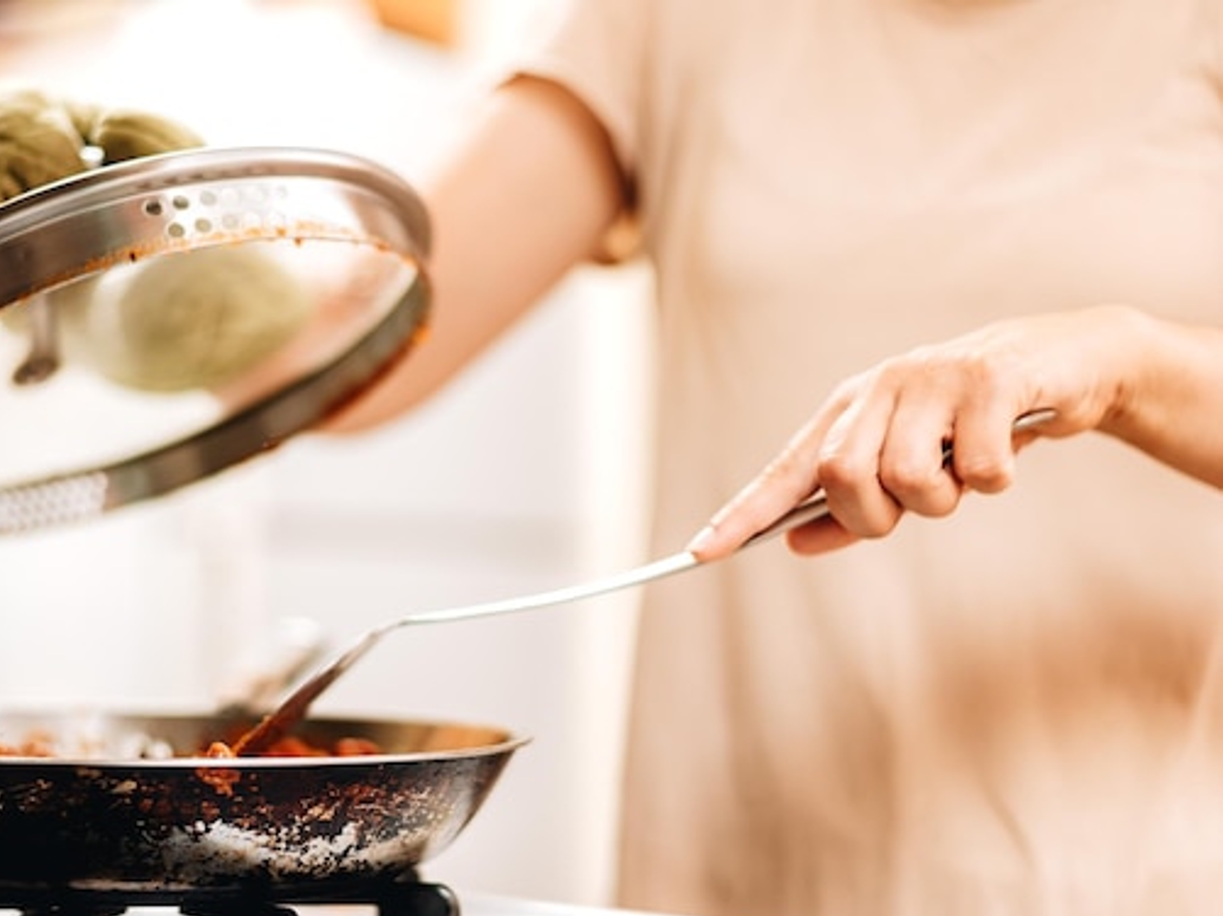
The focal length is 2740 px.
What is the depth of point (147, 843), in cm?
86.1
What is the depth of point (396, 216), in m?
0.958
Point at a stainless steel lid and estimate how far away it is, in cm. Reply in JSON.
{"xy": [103, 340], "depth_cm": 102.2}
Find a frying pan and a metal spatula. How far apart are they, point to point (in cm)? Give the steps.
Frying pan: pixel (128, 797), depth ~ 85.4 cm
Metal spatula: pixel (526, 602), depth ~ 94.5 cm
Difference in the image plane ~ 13.9 cm
Depth difference = 94.5 - 85.4 = 9.1 cm
Total distance = sqrt(difference in the image plane**2 + depth difference**2) = sqrt(13.9**2 + 9.1**2) = 16.6 cm
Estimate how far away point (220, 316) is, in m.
1.039
